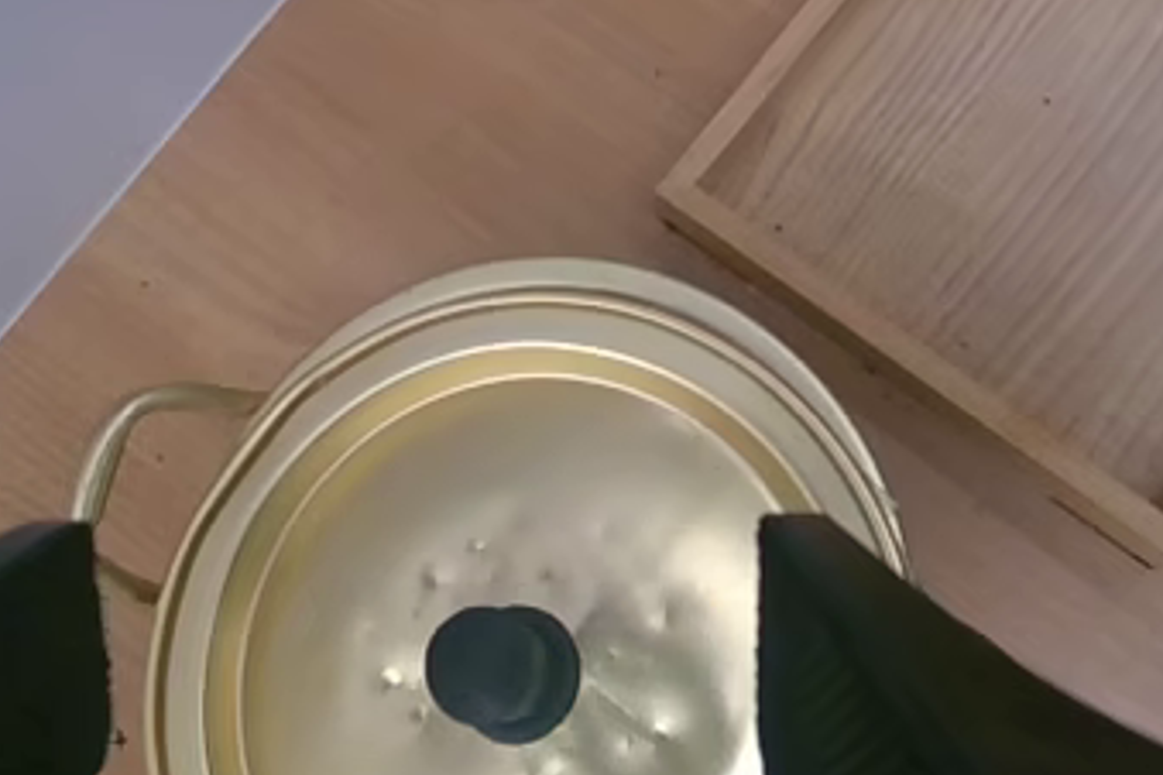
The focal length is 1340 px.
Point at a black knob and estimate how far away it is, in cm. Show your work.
Position in the image: (502, 670)
Opposite edges: (427, 675), (578, 675)
Size in pixels = 578 − 427 = 151 px
True size ≈ 3.2 cm
Depth = focal length × true size / size in pixels = 1340 × 3.2 / 151 = 28.4 cm
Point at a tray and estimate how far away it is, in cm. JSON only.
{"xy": [1089, 145], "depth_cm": 36.4}
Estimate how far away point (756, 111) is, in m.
0.372
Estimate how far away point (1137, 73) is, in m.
0.367
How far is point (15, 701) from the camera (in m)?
0.105
